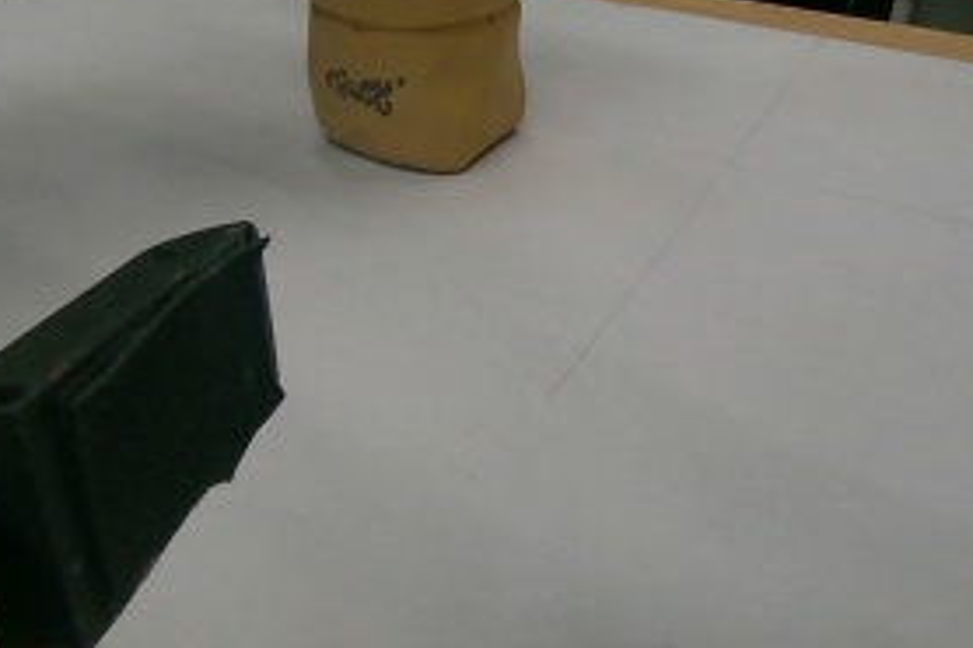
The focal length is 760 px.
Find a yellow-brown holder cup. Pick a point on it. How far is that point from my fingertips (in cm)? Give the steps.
Where the fingertips would meet: pixel (639, 271), depth ≈ 11.2 cm
Yellow-brown holder cup: pixel (414, 43), depth ≈ 26.0 cm
Ahead = object depth − fingertip depth = 26.0 − 11.2 = 14.8 cm
Right of the fingertips ≈ -6.5 cm
Down from the fingertips ≈ -6.9 cm
Total distance = √(ahead² + right² + down²) = √(14.8² + (-6.5)² + (-6.9)²) = 17.6 cm
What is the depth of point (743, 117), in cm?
32.7
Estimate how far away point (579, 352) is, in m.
0.21
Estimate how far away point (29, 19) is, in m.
0.44
